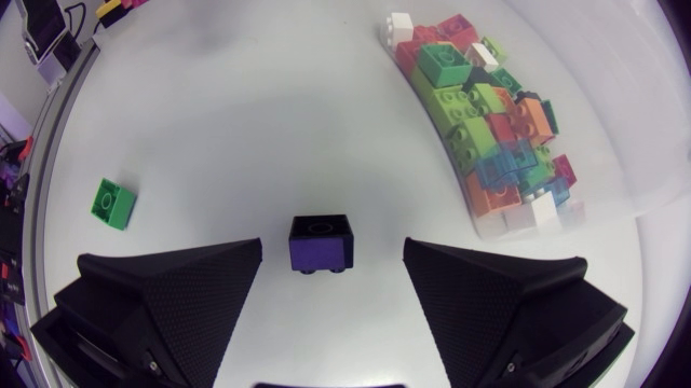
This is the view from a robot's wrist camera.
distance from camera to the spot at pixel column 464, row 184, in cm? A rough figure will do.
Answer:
Somewhere near 16cm.
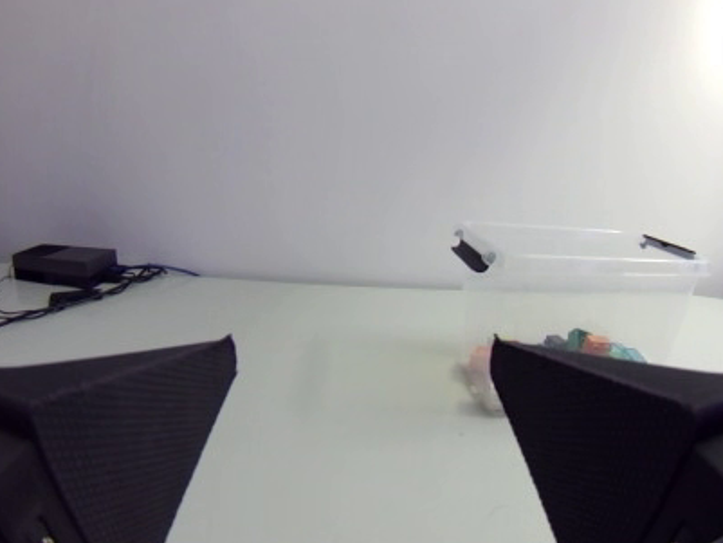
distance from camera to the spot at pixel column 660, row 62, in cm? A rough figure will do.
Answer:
Somewhere near 67cm.
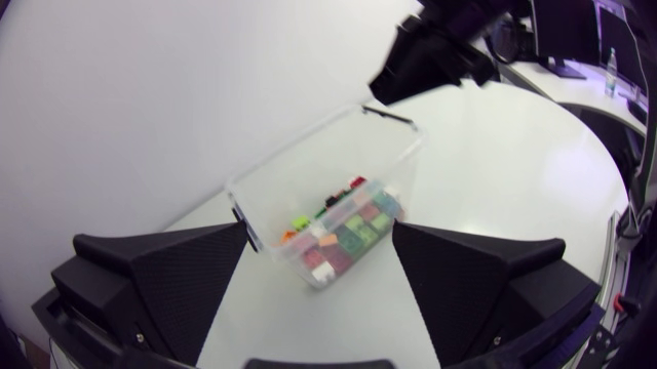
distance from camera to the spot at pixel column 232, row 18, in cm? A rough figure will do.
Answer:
Somewhere near 48cm.
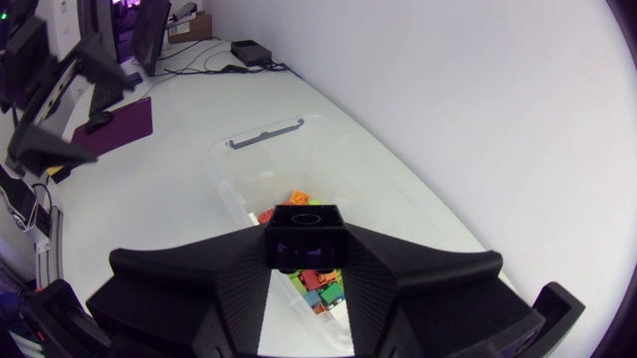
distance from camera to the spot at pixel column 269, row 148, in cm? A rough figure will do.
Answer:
Somewhere near 33cm.
